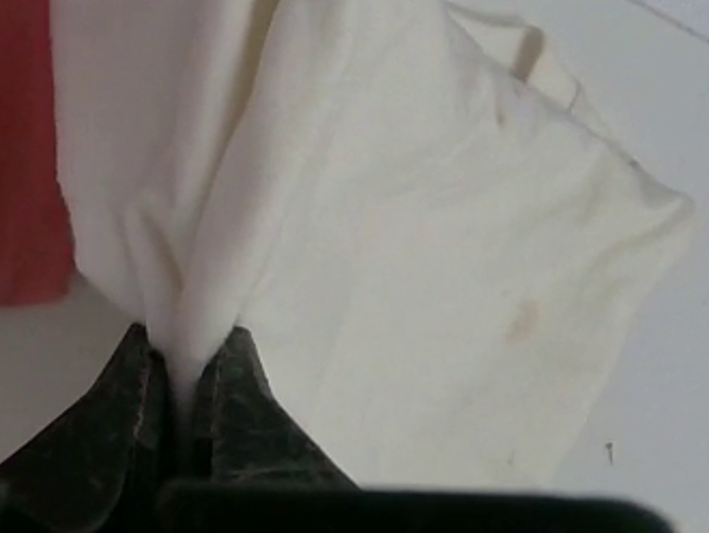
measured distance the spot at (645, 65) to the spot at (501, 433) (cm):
16
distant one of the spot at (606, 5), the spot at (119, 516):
spot at (606, 5)
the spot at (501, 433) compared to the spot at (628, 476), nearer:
spot at (501, 433)
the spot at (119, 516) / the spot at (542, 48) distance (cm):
27
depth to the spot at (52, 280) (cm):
22
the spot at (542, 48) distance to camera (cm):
30
